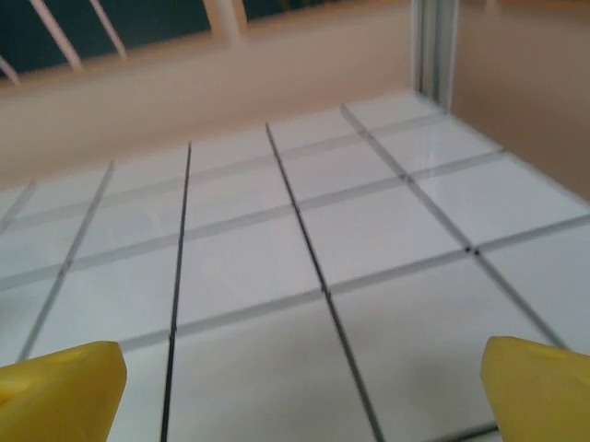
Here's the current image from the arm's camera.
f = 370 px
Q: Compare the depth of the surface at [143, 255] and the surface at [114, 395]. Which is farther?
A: The surface at [143, 255]
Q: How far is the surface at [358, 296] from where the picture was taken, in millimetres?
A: ~226 millimeters
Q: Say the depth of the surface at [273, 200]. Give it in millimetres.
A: ~328 millimeters
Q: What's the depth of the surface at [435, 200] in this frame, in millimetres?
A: ~287 millimeters
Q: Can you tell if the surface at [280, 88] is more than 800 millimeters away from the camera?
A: Nope
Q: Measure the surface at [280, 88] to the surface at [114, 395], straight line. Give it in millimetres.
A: ~449 millimeters
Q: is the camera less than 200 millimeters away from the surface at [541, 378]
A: Yep
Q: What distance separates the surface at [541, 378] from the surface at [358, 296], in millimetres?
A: ~155 millimeters
